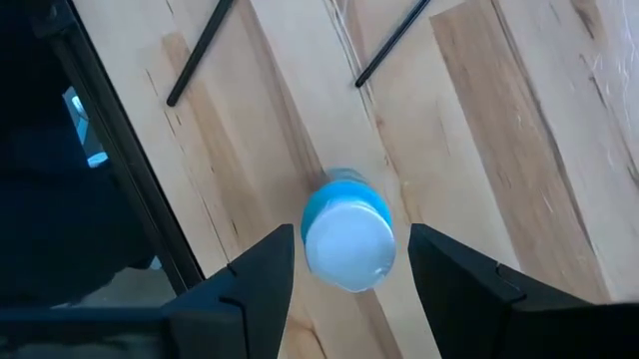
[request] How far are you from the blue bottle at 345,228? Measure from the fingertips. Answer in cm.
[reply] 1.5
